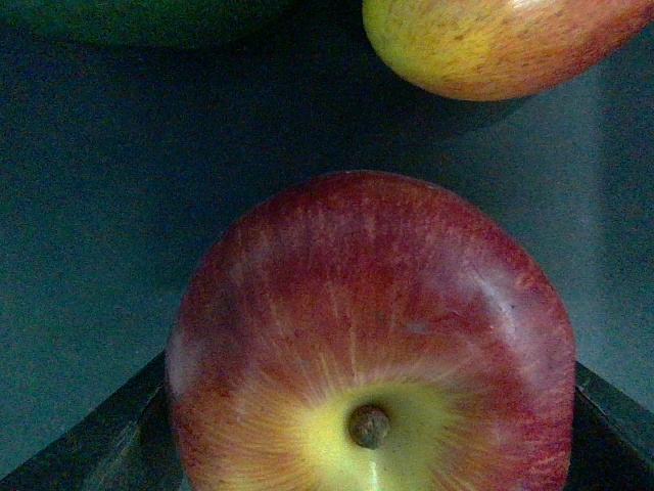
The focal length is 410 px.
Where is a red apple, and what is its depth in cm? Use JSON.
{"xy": [373, 339], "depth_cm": 6.2}
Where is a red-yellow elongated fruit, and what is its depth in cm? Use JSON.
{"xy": [491, 46], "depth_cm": 8.3}
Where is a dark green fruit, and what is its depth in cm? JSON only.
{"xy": [144, 15], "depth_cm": 9.0}
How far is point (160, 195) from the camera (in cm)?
13.4
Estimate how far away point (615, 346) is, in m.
0.14
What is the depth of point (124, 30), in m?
0.09
